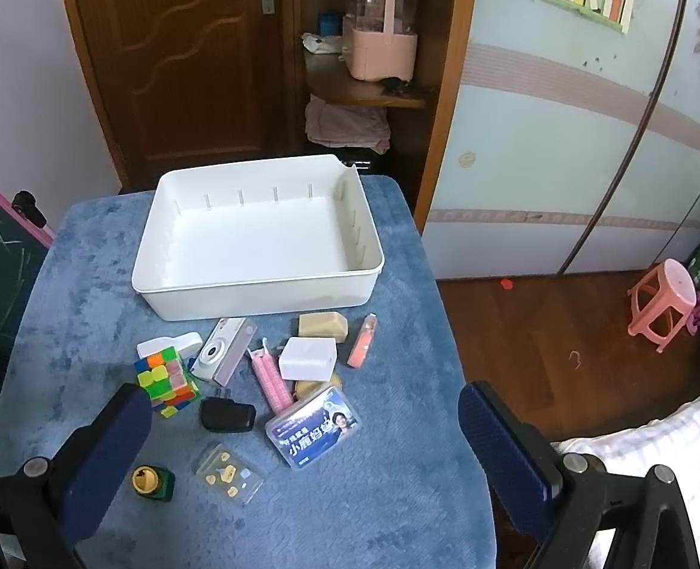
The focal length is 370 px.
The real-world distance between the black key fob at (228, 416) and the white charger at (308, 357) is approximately 11 cm.
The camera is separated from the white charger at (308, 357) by 40 cm.
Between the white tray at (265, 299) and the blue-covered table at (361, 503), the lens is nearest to the blue-covered table.
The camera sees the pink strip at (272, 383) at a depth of 40 cm.
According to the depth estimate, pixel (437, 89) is 77 cm from the camera.
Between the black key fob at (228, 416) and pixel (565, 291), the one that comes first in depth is the black key fob at (228, 416).
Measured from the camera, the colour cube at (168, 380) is 36 cm away.
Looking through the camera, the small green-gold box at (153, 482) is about 30 cm away.
